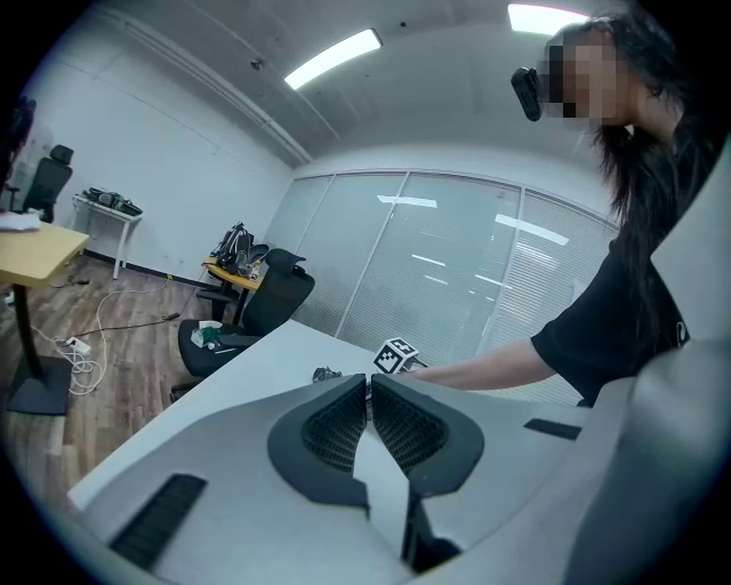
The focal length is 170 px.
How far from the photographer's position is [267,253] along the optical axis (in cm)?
104.3

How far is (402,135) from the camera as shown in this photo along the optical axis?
5.483ft

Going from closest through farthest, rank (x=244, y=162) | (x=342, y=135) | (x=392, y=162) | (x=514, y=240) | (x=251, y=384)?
(x=251, y=384) < (x=514, y=240) < (x=392, y=162) < (x=244, y=162) < (x=342, y=135)

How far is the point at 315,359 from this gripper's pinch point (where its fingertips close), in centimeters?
58.7

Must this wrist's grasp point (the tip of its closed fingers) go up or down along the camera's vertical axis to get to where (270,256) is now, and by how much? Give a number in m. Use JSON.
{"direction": "up", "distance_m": 0.282}

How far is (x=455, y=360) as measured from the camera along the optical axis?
1.05m

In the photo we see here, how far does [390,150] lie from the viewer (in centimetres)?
170.3

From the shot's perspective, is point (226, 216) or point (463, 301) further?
point (226, 216)

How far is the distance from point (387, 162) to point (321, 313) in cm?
179.6

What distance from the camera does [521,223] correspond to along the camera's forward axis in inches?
38.94

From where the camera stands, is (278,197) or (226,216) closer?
(226,216)

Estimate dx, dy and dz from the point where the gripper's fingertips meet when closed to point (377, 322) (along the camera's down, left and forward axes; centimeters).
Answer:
(19.6, -7.8, 124.8)

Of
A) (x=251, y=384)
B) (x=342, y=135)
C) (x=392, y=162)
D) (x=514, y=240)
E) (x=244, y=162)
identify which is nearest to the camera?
(x=251, y=384)

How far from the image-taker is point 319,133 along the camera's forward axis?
7.382ft

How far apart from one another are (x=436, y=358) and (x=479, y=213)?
115.8 centimetres

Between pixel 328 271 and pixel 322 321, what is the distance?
502 millimetres

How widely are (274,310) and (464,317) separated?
1.22m

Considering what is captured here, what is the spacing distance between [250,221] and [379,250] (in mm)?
2203

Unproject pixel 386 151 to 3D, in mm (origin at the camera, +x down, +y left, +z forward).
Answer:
(-1677, -238, 1723)

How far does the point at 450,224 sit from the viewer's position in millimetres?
1247

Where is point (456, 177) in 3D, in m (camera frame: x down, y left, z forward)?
(-1.030, -0.808, 1.290)

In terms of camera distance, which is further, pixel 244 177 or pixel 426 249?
pixel 244 177

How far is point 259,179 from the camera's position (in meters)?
2.18

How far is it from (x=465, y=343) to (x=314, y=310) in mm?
1353

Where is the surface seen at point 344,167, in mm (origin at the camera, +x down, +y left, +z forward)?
(-1641, 294, 1981)

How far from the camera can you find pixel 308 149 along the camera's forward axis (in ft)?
8.54

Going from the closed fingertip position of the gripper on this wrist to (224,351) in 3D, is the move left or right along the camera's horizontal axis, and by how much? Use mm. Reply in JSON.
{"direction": "left", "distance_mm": 746}
